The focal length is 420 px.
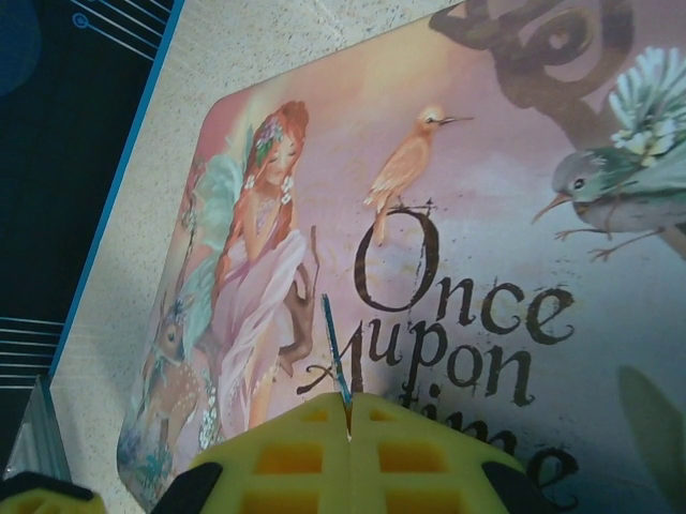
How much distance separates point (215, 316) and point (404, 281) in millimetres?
85

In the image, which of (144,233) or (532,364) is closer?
(532,364)

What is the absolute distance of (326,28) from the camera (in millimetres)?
304

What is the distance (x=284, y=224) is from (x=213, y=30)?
418 mm

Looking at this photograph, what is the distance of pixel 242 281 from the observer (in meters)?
0.151

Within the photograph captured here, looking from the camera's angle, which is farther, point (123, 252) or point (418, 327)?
point (123, 252)

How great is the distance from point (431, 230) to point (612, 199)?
38 millimetres

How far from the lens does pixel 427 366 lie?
0.306 ft

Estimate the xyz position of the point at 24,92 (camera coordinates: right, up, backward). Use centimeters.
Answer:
(-41.8, 22.0, -54.1)

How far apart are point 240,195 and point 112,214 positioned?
1.609 feet

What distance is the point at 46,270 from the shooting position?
2.029 feet

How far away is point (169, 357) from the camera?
0.175 meters

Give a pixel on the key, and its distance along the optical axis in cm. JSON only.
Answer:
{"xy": [333, 348], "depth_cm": 11.4}

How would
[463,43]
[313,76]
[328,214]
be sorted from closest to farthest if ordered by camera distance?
[463,43] < [328,214] < [313,76]

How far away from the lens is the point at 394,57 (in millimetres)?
122

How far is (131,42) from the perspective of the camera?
0.598 metres

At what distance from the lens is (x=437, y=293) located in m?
0.096

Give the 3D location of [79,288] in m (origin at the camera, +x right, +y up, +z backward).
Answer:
(-0.407, -0.042, -0.640)
